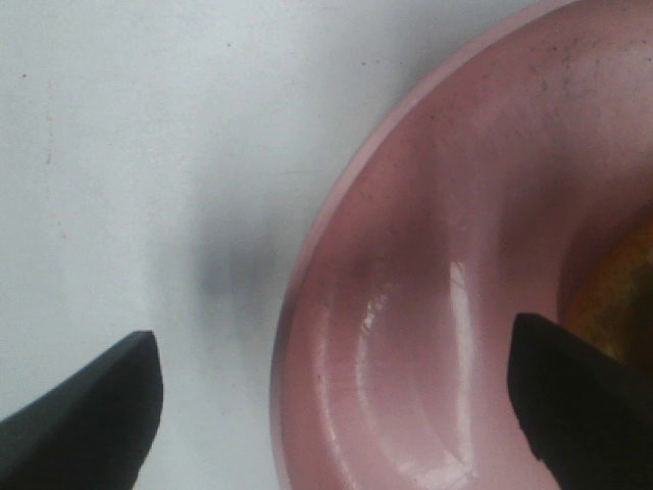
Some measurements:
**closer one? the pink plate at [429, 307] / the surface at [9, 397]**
the surface at [9, 397]

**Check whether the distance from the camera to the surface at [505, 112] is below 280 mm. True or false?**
true

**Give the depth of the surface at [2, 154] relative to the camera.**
approximately 140 mm

